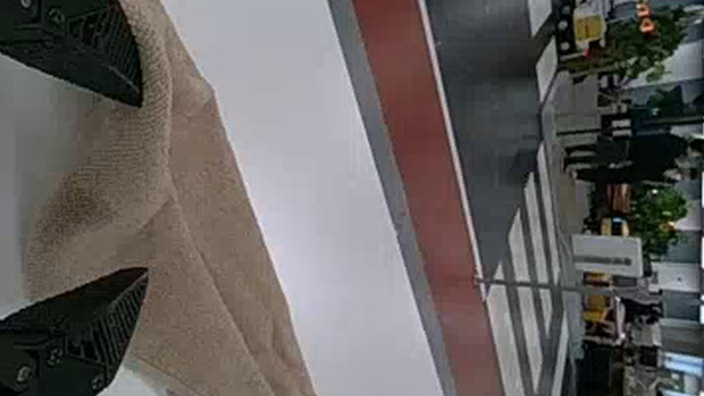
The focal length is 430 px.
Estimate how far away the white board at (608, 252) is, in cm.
664.8
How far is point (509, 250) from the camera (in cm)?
426.4
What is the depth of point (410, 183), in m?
2.512
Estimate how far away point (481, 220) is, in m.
3.625
